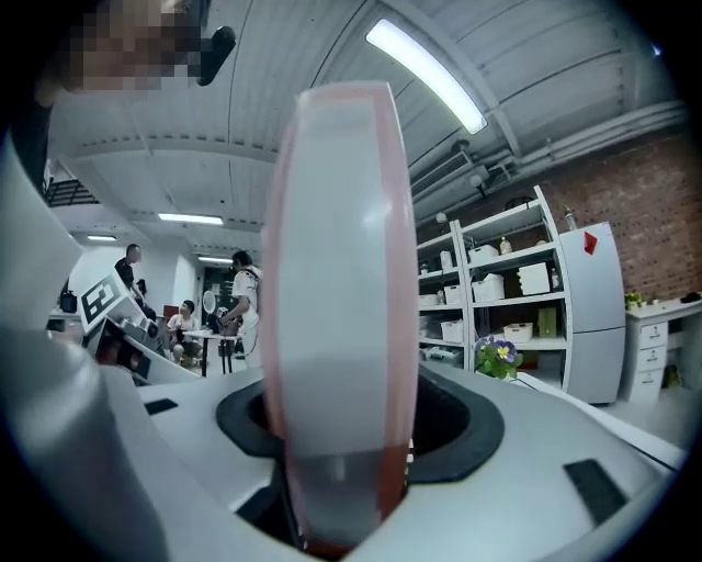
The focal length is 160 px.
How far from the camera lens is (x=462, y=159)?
1541 millimetres

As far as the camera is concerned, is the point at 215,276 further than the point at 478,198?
Yes

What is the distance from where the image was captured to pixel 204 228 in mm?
3197

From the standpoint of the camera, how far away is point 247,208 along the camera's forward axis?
2.760 meters

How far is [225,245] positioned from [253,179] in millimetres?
3239

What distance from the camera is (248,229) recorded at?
333.3 centimetres

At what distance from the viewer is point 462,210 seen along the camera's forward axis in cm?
229.8

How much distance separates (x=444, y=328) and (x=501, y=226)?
4.612 ft

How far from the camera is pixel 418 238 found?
3063 mm

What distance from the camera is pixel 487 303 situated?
1422mm

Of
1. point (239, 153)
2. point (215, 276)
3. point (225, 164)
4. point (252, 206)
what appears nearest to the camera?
point (239, 153)

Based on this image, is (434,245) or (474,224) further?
(434,245)

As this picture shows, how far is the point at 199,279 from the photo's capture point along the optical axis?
4.660m

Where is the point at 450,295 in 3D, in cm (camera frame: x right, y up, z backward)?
(117.2, -19.5, -182.4)

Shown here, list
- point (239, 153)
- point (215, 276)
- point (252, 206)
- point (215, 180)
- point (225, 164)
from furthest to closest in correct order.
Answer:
point (215, 276), point (252, 206), point (215, 180), point (225, 164), point (239, 153)

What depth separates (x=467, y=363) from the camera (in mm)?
1498

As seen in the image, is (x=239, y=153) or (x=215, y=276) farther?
(x=215, y=276)

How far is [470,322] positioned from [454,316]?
0.655 m

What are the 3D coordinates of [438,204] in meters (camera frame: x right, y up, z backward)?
(1.391, 1.222, -2.396)

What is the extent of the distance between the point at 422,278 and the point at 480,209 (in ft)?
4.711

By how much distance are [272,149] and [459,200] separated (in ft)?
9.107

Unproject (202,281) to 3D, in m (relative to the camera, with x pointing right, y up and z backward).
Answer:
(-5.381, -0.068, -4.732)

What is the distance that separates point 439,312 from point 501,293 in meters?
1.062
